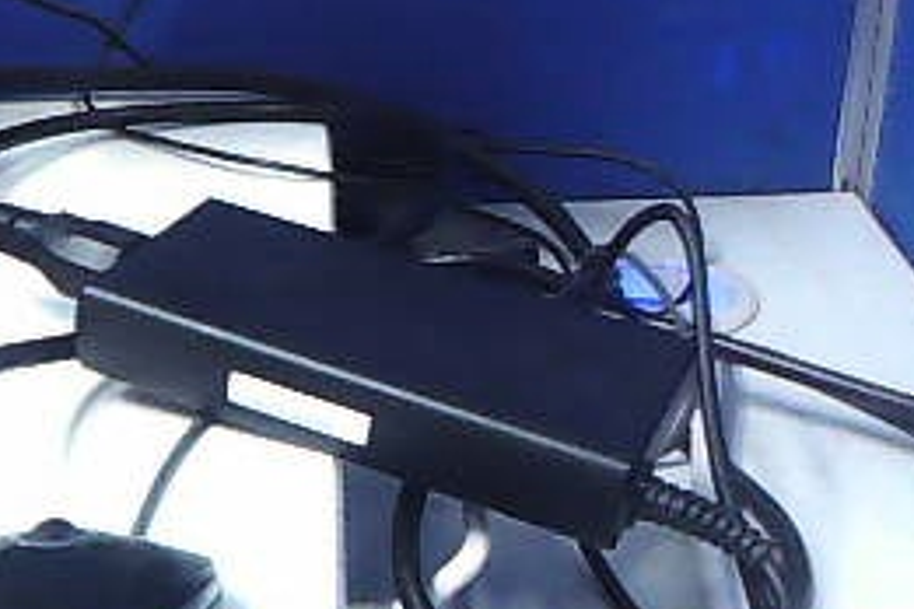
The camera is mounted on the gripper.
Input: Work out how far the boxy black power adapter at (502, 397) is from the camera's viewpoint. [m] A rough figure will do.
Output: Its depth is about 0.33 metres.
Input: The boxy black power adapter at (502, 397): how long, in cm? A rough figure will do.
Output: About 13 centimetres, I think.
